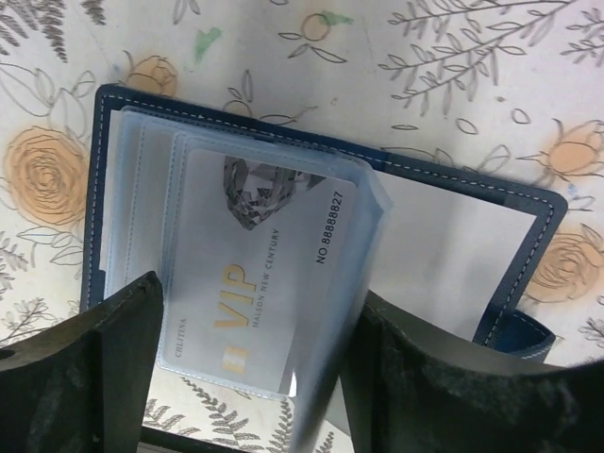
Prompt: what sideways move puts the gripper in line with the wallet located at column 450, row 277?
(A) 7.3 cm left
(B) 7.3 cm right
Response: B

